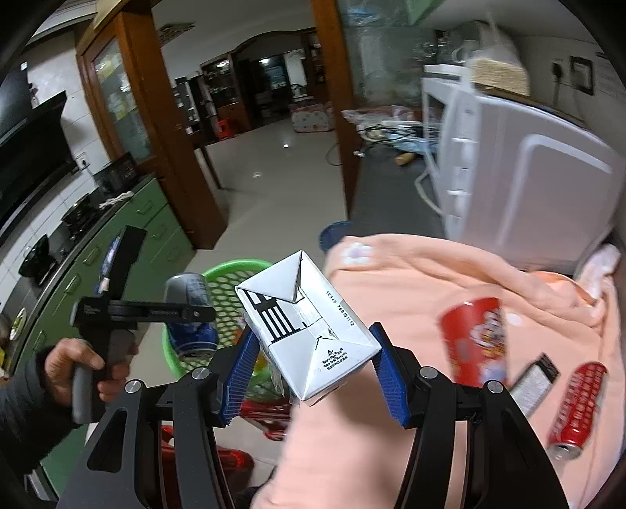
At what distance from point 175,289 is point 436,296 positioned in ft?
1.143

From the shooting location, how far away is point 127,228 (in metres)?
0.190

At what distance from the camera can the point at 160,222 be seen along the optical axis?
137.5 cm

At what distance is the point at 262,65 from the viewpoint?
4.088m

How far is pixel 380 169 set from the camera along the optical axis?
58.9 cm

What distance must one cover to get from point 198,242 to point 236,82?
437.4 centimetres

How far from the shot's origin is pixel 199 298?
0.921 feet

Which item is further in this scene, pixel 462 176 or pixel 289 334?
pixel 462 176

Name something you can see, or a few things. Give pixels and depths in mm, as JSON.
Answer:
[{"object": "red cup", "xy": [473, 341], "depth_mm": 179}, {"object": "milk carton", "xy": [309, 329], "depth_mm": 104}, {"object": "peach-cloth-covered desk", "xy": [411, 294], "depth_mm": 303}]

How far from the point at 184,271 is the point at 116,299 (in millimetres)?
1660

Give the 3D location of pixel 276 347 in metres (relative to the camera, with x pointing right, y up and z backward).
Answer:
(-0.016, -0.034, -0.098)

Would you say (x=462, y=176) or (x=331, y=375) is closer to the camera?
(x=331, y=375)

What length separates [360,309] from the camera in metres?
0.303

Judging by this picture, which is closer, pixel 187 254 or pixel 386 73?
pixel 386 73

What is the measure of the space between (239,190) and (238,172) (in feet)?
1.994

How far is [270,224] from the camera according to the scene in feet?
6.035

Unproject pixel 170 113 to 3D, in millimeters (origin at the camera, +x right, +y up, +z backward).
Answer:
(-931, 1005, -1136)

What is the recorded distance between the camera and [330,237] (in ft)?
4.216
